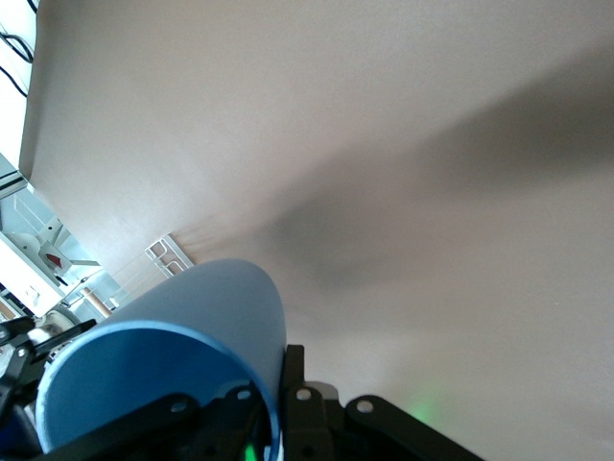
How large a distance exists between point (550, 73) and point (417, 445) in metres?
0.28

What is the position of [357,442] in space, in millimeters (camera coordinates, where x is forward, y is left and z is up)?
(106, -14, -60)

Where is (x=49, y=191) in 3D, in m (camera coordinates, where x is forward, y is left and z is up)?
(0.958, 0.677, 0.105)

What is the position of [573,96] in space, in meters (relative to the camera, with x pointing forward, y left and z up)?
(0.263, -0.188, 0.097)

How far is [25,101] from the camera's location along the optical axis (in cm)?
72.5

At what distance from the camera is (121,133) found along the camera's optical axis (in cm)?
60.6

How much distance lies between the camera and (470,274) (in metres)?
0.40

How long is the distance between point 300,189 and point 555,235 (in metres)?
0.27

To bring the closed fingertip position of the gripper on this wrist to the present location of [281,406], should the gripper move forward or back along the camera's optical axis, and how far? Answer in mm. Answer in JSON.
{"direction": "back", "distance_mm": 43}

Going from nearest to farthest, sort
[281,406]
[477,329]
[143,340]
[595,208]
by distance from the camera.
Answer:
[281,406], [143,340], [595,208], [477,329]

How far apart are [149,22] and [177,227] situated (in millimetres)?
363

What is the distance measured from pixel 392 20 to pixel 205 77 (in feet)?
0.78

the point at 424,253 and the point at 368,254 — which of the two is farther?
the point at 368,254

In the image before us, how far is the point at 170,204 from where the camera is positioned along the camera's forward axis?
2.176 feet

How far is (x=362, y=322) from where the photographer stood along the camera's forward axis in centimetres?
56.0

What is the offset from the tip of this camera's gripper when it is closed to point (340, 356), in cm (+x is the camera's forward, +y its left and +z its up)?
(49.4, -6.5, -16.1)

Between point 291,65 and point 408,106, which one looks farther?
point 291,65

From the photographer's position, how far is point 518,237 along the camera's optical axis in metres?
0.35

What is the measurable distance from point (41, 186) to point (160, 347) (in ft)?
3.36

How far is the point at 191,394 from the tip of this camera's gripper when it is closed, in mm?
54

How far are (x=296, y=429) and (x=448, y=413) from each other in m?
0.58

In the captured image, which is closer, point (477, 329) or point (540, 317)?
point (540, 317)

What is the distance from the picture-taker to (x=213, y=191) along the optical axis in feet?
1.86

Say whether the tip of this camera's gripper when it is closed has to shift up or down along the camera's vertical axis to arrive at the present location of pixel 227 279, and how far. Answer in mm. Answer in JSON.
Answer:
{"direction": "up", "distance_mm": 39}

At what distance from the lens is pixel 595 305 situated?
349mm

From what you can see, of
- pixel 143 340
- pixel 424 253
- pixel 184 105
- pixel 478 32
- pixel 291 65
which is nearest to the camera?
pixel 143 340

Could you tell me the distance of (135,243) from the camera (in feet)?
2.82
